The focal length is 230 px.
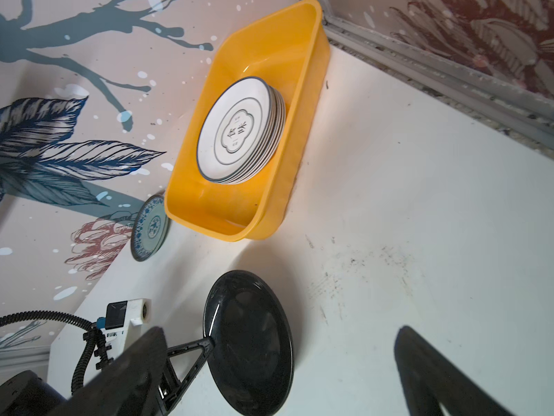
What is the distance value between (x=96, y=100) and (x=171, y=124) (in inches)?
5.22

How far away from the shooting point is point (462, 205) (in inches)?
8.87

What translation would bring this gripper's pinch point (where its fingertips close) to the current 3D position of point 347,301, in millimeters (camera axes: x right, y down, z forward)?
(80, 49, 169)

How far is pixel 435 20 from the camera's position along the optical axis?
274 mm

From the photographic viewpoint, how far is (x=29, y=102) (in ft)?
1.305

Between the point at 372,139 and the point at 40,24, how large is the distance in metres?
0.505

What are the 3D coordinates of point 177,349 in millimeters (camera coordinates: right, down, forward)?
(-128, 171, 306)

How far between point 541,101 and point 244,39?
44.0cm

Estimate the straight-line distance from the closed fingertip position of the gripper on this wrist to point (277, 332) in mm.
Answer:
212

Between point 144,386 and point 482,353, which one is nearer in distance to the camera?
point 144,386

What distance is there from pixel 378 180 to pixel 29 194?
66.2 centimetres

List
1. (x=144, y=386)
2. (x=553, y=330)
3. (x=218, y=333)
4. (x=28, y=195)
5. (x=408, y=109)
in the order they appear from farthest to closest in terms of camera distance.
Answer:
(x=28, y=195)
(x=218, y=333)
(x=408, y=109)
(x=553, y=330)
(x=144, y=386)

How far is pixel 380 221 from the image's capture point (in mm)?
266

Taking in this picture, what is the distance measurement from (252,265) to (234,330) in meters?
0.086

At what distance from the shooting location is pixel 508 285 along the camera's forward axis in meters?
0.193

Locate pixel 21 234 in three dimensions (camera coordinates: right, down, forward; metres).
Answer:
(-0.566, 0.055, 0.528)

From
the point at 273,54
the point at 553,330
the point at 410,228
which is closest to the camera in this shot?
the point at 553,330

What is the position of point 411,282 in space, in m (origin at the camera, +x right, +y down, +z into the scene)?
(0.136, 0.070, 0.233)

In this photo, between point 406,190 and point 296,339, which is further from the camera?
point 296,339

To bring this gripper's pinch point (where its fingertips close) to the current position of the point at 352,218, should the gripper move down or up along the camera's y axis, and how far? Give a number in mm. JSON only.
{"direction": "up", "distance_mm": 37}

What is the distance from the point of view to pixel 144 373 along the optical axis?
8.2cm

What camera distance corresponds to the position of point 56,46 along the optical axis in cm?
36.8

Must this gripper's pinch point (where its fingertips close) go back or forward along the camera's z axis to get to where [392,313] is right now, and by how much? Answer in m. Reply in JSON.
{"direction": "forward", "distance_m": 0.141}

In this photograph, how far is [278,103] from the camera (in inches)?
14.05

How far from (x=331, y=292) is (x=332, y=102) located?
256 millimetres

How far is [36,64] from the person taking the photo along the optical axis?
1.219ft

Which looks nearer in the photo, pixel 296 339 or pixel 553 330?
pixel 553 330
